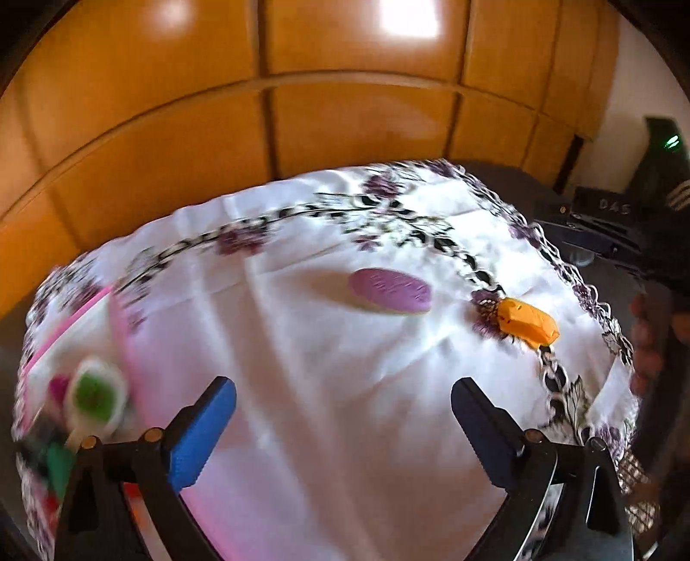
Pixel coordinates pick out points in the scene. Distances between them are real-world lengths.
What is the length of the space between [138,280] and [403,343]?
0.292 m

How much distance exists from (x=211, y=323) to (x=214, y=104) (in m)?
0.311

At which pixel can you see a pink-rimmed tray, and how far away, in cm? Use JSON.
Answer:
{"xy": [121, 341], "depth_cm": 18.8}

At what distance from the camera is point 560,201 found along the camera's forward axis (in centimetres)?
43.2

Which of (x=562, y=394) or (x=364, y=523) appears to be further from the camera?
(x=562, y=394)

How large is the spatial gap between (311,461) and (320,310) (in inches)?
4.92

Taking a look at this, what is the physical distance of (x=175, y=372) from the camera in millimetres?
182

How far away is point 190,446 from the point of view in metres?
0.065

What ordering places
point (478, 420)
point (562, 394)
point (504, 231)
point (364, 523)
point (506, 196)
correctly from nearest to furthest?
point (478, 420), point (364, 523), point (562, 394), point (504, 231), point (506, 196)

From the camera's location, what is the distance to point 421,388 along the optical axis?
19.0 centimetres

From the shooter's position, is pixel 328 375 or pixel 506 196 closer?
pixel 328 375

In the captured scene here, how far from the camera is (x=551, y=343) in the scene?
0.202m

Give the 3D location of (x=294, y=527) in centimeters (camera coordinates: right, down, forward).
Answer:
(-3.1, 14.6, 12.3)

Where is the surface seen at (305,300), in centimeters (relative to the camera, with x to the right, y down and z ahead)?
(-3.4, -0.1, 23.5)

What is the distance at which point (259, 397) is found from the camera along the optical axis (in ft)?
0.588

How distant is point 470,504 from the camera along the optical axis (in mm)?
131

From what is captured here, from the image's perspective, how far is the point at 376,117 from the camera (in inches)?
15.24

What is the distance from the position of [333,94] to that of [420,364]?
1.338 ft
